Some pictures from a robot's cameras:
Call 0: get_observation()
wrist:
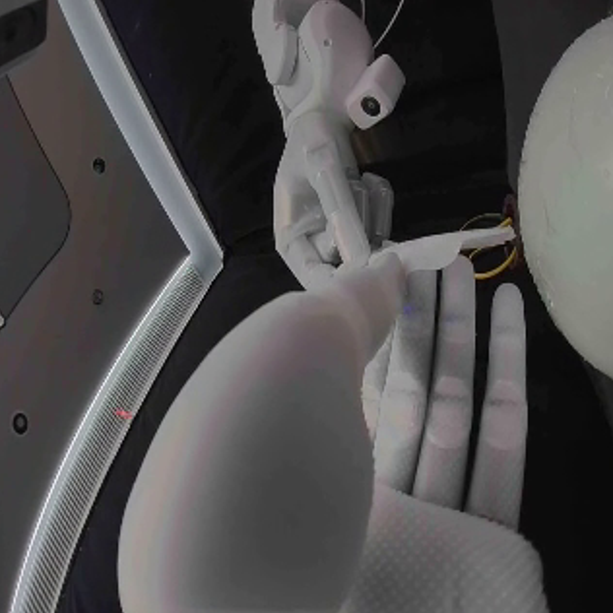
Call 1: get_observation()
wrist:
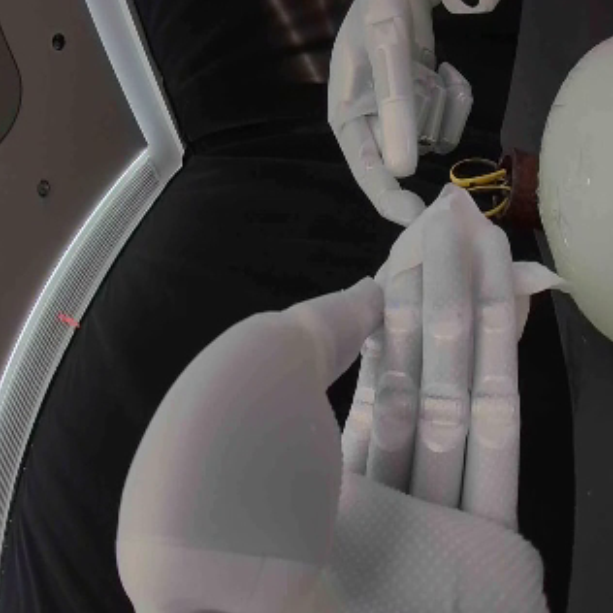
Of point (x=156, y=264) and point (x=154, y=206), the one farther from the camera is point (x=154, y=206).
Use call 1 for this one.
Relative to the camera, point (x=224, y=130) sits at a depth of 1.275 m.
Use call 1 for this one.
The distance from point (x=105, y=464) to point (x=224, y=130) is 1.320 m.
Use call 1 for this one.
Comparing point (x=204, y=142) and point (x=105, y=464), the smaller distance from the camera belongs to point (x=105, y=464).
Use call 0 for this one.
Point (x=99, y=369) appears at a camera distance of 1.028 m.
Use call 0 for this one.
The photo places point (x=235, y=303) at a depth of 1.294 m.
